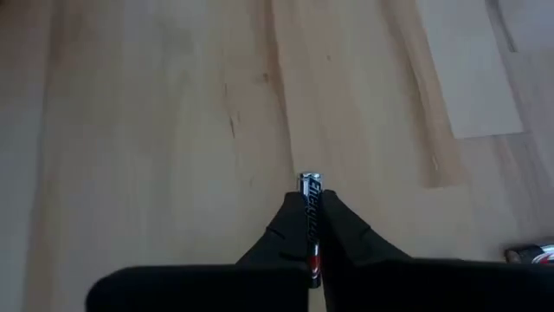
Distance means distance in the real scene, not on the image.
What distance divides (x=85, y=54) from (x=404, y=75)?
0.637 feet

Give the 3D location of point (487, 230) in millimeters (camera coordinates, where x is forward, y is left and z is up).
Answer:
(147, -109, -38)

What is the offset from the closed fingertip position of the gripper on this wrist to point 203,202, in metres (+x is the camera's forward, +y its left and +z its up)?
(0.040, 0.050, -0.005)

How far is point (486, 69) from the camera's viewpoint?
170 millimetres

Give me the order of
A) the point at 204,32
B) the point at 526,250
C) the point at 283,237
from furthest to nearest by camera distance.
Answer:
the point at 204,32
the point at 526,250
the point at 283,237

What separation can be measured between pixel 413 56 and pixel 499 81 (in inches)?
2.09

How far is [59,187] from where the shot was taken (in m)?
0.151

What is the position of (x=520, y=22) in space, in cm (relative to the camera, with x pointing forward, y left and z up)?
(17.8, -15.3, 8.5)

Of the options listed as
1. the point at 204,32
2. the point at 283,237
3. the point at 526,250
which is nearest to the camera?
the point at 283,237

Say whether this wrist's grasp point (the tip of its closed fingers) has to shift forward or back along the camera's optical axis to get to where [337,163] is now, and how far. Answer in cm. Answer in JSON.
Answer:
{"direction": "forward", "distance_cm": 4.6}

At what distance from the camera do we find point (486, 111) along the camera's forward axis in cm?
16.3

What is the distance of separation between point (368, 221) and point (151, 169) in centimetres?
11.9

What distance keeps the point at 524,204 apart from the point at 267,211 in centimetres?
13.8

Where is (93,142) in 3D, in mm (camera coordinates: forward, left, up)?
(157, 104, 8)

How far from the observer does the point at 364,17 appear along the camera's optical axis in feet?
0.584

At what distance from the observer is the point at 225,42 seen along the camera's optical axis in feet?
0.568

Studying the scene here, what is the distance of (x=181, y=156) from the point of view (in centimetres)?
15.6

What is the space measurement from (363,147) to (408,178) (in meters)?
0.029

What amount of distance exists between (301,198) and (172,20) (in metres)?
0.148

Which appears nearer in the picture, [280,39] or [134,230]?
[134,230]

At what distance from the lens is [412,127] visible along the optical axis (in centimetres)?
16.0

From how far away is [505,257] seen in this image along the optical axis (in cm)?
14.3

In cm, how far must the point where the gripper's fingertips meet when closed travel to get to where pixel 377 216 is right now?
5.8

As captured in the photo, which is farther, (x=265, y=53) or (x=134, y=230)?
(x=265, y=53)

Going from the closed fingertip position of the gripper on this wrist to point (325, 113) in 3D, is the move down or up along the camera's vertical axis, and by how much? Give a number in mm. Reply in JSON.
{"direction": "up", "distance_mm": 44}

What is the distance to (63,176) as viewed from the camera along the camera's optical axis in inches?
6.00

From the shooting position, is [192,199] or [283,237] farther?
[192,199]
